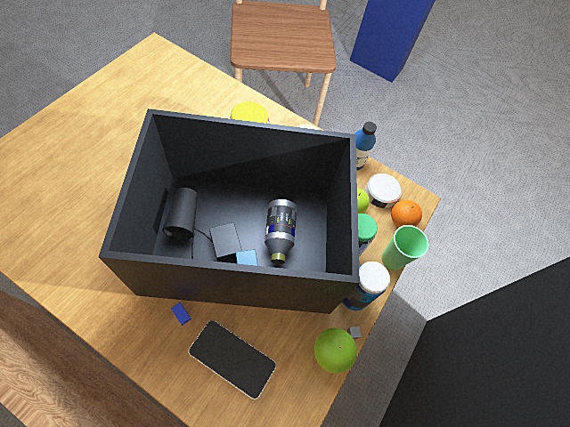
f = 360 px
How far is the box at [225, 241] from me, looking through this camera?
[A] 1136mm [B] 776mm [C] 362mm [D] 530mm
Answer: [B]
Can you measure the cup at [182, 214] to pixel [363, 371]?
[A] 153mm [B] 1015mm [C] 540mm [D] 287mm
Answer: [B]
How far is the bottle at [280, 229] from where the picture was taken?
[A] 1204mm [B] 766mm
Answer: [B]
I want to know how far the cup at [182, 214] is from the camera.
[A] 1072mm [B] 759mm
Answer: [B]
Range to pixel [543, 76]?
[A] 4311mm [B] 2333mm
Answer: [B]
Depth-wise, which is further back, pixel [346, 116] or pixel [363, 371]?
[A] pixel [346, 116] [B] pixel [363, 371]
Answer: [A]
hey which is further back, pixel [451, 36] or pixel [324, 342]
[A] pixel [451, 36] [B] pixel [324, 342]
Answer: [A]
